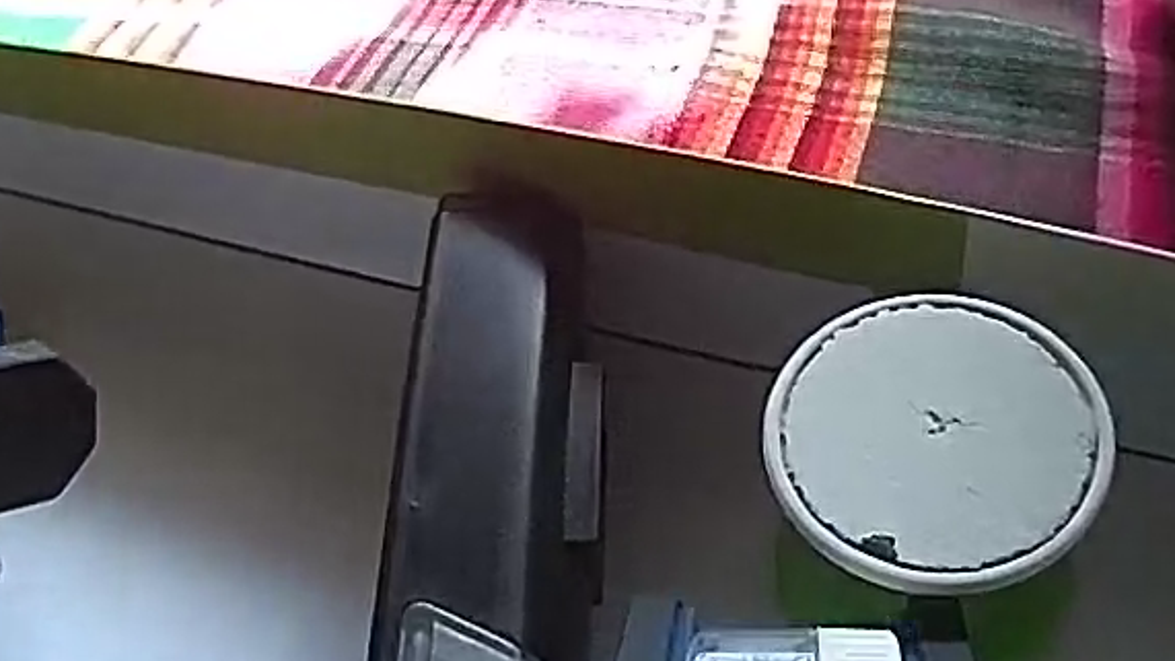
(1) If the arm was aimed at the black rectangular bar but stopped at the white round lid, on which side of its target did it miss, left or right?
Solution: right
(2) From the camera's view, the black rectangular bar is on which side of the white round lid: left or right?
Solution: left
